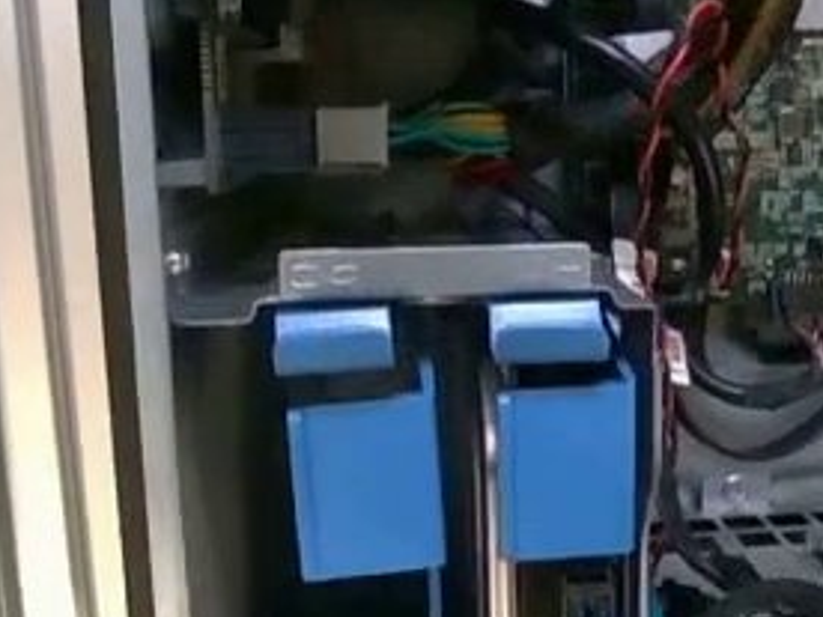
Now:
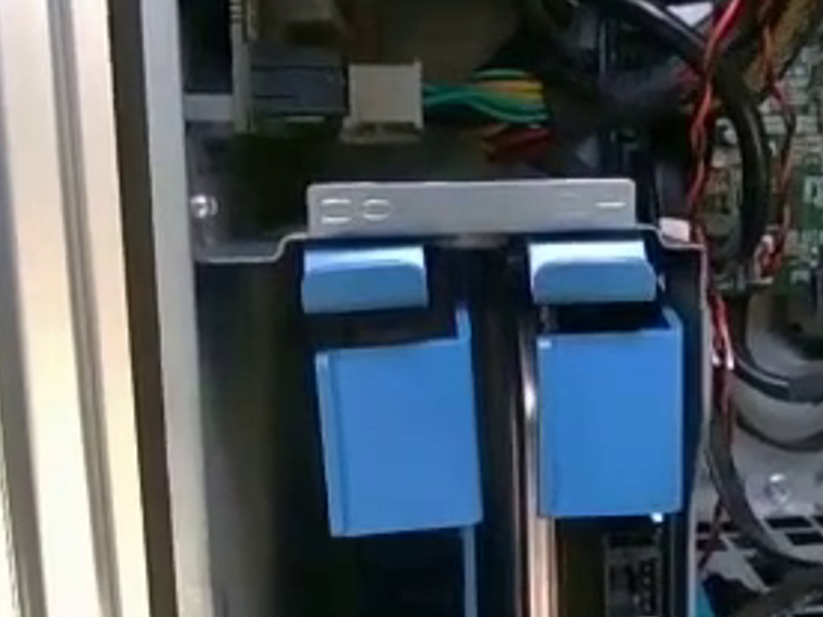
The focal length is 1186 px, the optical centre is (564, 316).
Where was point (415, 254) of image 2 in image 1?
[382, 316]
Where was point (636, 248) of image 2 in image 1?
[591, 309]
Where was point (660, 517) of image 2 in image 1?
[614, 557]
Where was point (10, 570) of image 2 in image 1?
out of view
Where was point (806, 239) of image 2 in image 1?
[762, 252]
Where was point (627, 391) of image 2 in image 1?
[583, 442]
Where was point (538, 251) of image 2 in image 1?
[498, 312]
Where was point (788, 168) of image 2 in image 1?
[745, 188]
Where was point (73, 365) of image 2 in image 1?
[45, 372]
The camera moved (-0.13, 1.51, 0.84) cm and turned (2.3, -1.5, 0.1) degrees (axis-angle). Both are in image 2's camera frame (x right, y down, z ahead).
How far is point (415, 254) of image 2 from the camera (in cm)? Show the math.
Same point in image 1: (382, 316)
Lens distortion: small
Without the rotation = (382, 316) rotated by (-2.3, 1.5, -0.1) degrees = (414, 364)
Parallax in y = 364 − 254 = 110 px
Pixels from centre = 364 − 316 = 48 px
Depth = (focal length × move down − pixels from centre × move ahead) ÷ parallax = (1186 × 1.51 − 48 × 0.84) ÷ 110 = (1790.86 − 40.32) ÷ 110 = 1750.54 ÷ 110 = 15.9 cm
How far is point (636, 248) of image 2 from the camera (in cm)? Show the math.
Same point in image 1: (591, 309)
Lens distortion: small
Without the rotation = (591, 309) rotated by (-2.3, 1.5, -0.1) degrees = (622, 357)
Parallax in y = 357 − 248 = 109 px
Pixels from centre = 357 − 316 = 41 px
Depth = (focal length × move down − pixels from centre × move ahead) ÷ parallax = (1186 × 1.51 − 41 × 0.84) ÷ 109 = (1790.86 − 34.44) ÷ 109 = 1756.42 ÷ 109 = 16.1 cm
